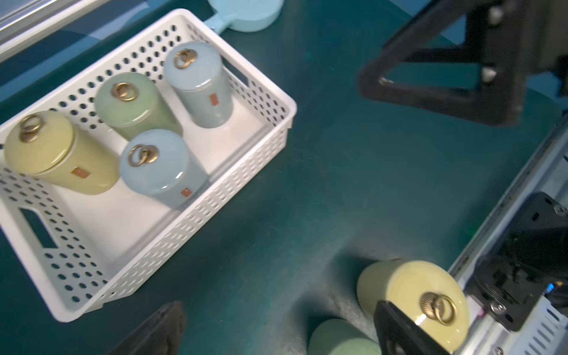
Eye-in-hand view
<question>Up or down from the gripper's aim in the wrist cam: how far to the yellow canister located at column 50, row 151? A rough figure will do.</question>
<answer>up: 0.03 m</answer>
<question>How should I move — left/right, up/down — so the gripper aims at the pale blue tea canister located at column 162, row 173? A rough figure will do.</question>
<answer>left: 0.13 m, then up: 0.01 m</answer>
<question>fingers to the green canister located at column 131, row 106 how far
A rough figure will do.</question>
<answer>~0.28 m</answer>
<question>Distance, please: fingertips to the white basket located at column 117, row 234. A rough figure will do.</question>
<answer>~0.30 m</answer>
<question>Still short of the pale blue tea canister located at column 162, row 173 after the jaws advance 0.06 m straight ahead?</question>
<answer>yes</answer>
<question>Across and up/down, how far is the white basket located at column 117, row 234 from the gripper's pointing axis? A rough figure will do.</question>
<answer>left: 0.24 m, then down: 0.09 m</answer>
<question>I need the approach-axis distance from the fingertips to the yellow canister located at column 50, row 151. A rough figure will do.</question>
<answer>~0.16 m</answer>
